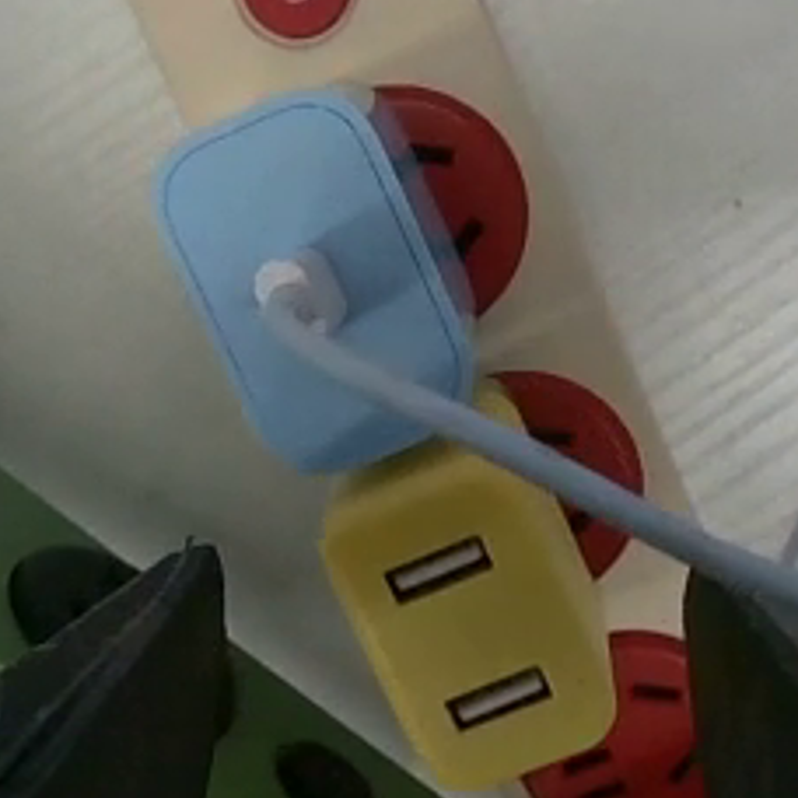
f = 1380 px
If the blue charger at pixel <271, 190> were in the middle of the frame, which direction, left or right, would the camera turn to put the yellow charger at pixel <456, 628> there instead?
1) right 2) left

1

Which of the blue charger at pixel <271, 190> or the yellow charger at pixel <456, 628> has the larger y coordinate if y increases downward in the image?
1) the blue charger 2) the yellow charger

2

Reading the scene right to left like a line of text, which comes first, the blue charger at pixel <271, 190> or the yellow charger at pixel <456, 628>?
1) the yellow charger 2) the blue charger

1

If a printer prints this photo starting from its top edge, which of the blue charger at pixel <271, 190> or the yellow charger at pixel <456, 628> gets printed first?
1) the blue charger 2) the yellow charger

1

